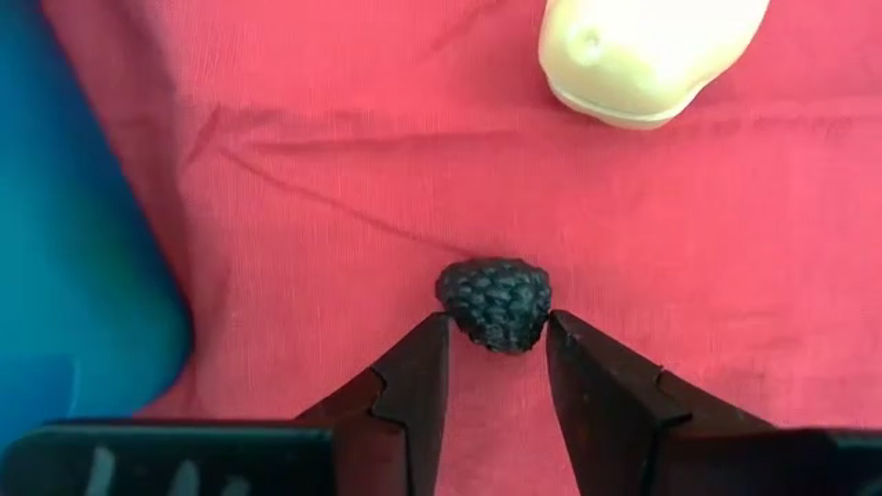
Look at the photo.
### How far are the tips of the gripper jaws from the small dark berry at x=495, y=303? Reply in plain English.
The gap from the gripper tips to the small dark berry at x=495, y=303 is around 0.4 inches.

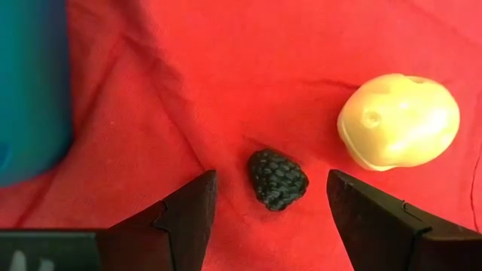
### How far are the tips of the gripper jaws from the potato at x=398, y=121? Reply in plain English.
The gap from the gripper tips to the potato at x=398, y=121 is around 2.5 inches.

